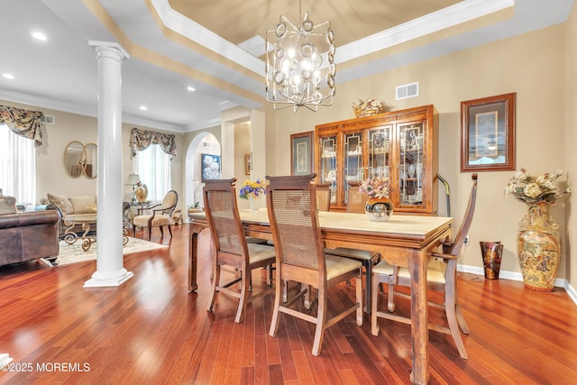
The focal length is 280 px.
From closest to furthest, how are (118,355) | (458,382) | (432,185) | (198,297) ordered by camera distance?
(458,382) < (118,355) < (198,297) < (432,185)

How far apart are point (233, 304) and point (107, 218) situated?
169cm

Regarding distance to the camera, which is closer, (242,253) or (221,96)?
(242,253)

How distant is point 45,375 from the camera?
60.2 inches

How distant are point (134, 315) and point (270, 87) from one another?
148 inches

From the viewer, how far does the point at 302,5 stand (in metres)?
3.01

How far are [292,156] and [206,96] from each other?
2.34m

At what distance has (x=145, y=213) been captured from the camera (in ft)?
25.0

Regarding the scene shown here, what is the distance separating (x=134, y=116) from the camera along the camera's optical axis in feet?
23.5

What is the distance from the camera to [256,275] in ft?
10.7

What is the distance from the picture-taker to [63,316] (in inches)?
88.1

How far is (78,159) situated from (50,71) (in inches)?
97.1

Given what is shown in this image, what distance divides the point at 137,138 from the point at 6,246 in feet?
14.8

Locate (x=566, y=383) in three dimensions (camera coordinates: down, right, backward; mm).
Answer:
(989, 1440, -1427)

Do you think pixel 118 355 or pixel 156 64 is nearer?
pixel 118 355

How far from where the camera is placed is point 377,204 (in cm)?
204

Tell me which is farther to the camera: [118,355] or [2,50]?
[2,50]

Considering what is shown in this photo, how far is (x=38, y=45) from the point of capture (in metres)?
3.63

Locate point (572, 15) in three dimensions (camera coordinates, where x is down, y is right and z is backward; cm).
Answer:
(-167, 267, -260)

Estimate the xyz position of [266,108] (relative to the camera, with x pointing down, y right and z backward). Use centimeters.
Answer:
(-154, -40, -505)

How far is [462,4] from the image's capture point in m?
2.95

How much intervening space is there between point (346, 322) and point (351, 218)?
803 millimetres

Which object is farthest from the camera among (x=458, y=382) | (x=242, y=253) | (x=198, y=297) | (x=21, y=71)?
(x=21, y=71)
